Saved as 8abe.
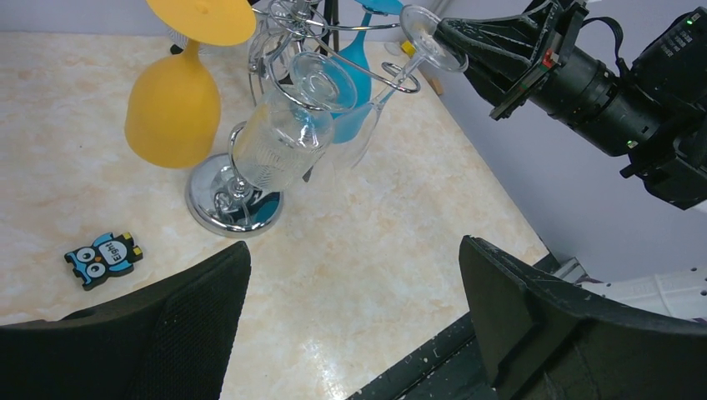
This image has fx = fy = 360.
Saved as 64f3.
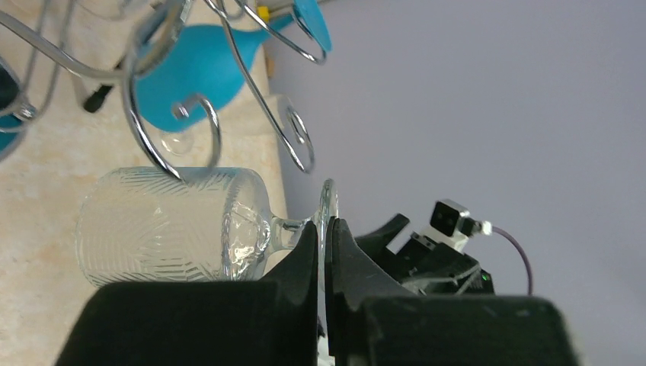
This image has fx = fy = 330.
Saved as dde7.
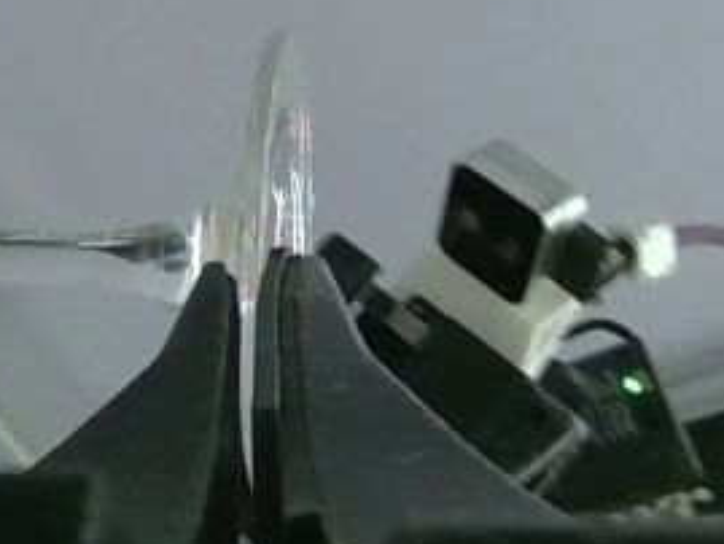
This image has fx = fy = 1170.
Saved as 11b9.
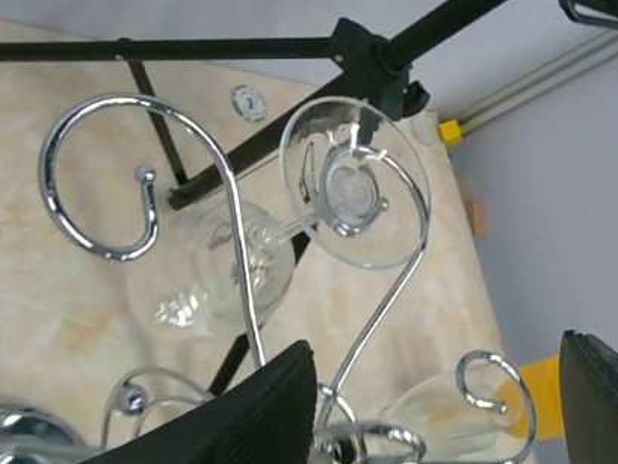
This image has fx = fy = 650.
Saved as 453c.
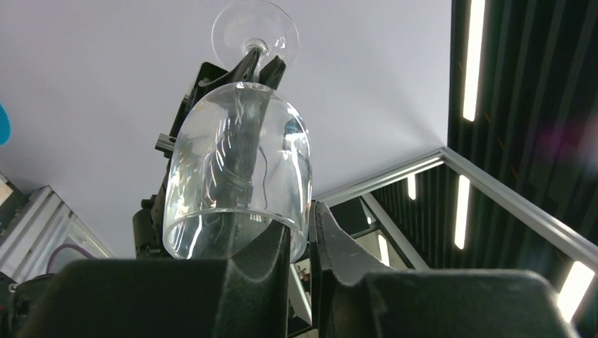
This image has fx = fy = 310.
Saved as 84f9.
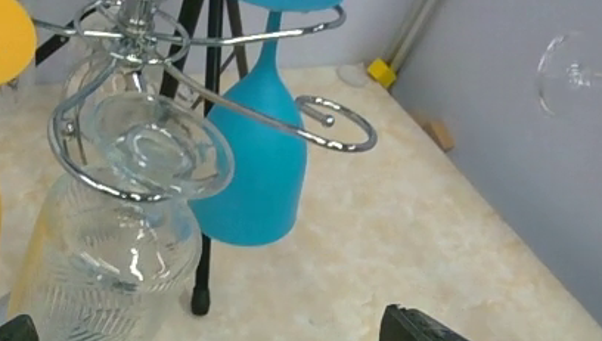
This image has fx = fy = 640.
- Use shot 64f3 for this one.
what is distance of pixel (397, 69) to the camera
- Pixel (397, 69) sits about 820 mm away.
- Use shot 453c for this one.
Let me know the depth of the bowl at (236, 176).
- Roughly 135 mm from the viewpoint.
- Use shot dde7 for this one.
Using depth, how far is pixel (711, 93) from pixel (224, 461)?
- Looks like 739 mm.
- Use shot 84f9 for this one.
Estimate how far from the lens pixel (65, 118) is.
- 225 mm, roughly.
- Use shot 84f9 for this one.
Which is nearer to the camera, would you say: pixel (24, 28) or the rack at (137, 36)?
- Pixel (24, 28).
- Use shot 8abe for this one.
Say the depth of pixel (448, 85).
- 1039 mm from the camera.
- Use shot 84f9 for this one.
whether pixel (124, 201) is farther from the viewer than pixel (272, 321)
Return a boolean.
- false
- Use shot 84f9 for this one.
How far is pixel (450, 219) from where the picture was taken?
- The camera is 860 mm from pixel (450, 219).
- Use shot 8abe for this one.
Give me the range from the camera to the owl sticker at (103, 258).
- The camera is 430 mm from the owl sticker at (103, 258).
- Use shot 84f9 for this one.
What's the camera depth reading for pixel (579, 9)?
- 876 mm or so.
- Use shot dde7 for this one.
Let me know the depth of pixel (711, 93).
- About 775 mm.
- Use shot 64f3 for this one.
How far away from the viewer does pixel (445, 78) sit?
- Maybe 780 mm.
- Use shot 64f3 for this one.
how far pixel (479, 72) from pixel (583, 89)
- Looks like 206 mm.
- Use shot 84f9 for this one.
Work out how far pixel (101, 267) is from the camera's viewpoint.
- About 233 mm.
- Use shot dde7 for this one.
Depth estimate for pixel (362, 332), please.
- Roughly 411 mm.
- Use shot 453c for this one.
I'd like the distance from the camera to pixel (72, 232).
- Depth: 644 mm.
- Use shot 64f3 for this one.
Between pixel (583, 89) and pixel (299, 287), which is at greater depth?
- My answer is pixel (583, 89).
